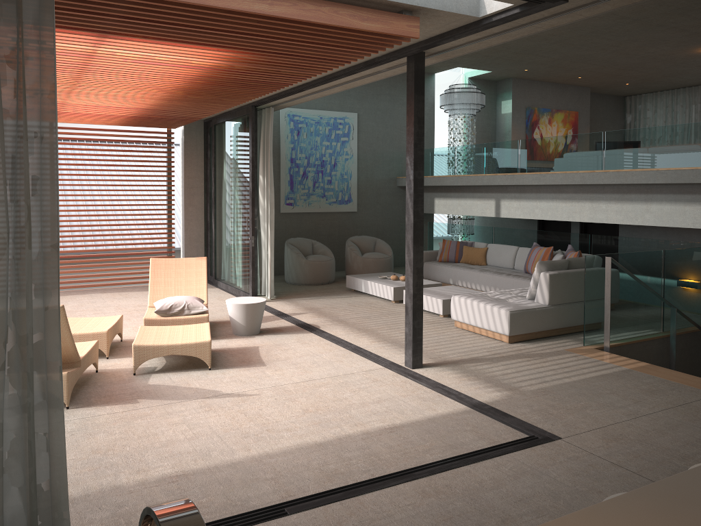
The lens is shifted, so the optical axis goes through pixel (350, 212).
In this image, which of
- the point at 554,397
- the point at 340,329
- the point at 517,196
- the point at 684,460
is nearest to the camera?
the point at 684,460

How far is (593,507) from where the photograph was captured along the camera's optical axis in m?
1.46

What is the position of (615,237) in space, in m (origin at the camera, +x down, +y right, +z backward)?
(0.39, 4.09, -9.34)

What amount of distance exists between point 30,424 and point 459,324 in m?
5.59

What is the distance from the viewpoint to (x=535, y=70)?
13.2 metres

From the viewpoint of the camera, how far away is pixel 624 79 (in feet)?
46.4

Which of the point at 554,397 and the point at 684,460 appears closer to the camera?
the point at 684,460

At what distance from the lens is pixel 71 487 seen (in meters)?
3.42

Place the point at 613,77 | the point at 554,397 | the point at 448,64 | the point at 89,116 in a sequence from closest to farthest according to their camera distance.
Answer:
the point at 554,397, the point at 89,116, the point at 448,64, the point at 613,77

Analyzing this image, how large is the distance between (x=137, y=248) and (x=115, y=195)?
1.00 meters

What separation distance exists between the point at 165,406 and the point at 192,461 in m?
1.07

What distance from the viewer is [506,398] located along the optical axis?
4.87 metres

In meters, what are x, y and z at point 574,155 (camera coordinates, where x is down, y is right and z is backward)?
(-0.86, 3.43, -9.27)

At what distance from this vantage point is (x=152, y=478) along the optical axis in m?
3.53

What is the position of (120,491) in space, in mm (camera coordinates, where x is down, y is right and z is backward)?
(1559, -1287, -3380)

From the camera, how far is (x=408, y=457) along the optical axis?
382 cm

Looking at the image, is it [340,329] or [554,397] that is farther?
[340,329]

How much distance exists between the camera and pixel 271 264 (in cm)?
929

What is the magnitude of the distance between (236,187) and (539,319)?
5.08 meters

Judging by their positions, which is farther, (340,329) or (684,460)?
(340,329)

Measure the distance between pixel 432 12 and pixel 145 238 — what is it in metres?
7.82

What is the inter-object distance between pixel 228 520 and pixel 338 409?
1.69 m

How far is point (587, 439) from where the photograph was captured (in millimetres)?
4063
